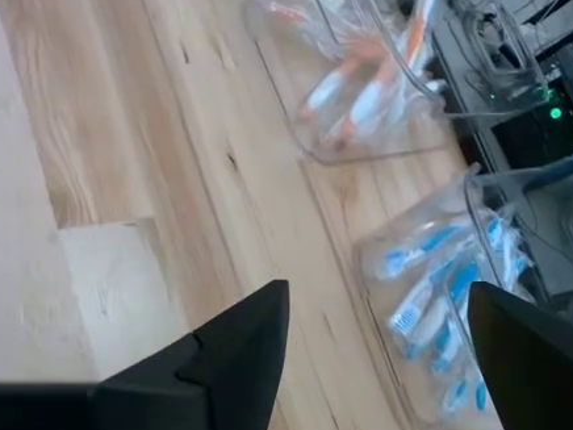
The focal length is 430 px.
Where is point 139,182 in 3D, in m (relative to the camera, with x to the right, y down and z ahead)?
(-0.076, -0.017, 0.237)

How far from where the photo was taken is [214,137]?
0.28 meters

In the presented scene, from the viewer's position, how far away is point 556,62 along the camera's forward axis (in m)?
2.66

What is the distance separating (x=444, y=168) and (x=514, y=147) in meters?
2.67

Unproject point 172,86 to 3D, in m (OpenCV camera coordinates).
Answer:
(-0.068, -0.078, 0.273)

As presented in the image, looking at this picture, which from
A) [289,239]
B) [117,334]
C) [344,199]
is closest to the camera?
[117,334]

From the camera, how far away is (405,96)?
14.42 inches

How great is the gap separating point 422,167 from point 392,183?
5.8cm

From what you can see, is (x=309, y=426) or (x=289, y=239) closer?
(x=309, y=426)

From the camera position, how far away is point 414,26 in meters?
0.37

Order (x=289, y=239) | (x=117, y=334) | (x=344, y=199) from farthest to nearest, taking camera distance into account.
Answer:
(x=344, y=199), (x=289, y=239), (x=117, y=334)

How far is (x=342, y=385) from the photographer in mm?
258

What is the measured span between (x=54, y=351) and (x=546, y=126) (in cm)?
301.4

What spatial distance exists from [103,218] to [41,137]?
0.05m

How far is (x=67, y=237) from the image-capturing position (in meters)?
0.21

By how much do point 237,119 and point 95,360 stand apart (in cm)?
16.8

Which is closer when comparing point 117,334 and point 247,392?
point 247,392

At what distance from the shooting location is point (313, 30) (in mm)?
366

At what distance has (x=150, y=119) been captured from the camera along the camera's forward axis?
0.837 ft

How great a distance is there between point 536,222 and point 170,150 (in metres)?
0.38

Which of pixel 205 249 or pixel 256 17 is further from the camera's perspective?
pixel 256 17

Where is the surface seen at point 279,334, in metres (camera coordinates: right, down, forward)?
(-0.001, 0.026, 0.095)

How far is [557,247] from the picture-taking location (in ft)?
1.39
